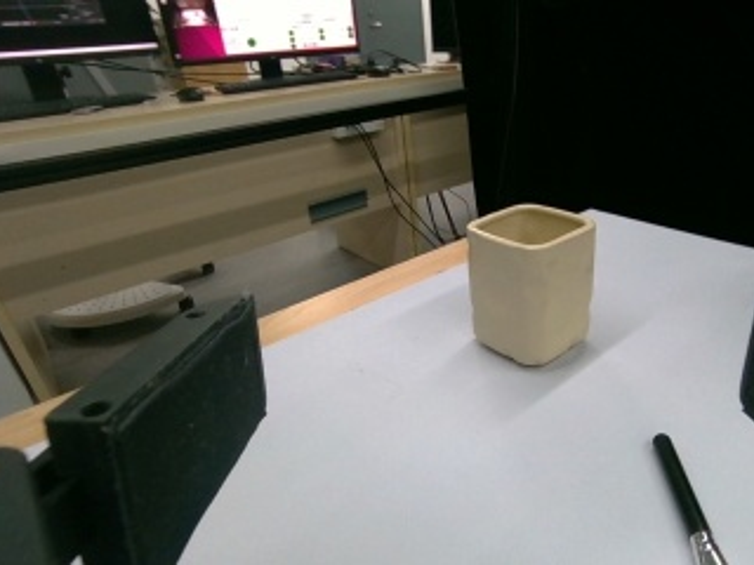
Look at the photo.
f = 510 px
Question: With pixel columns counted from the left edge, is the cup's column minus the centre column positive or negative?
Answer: Positive.

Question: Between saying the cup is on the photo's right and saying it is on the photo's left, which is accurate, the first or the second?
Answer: The first.

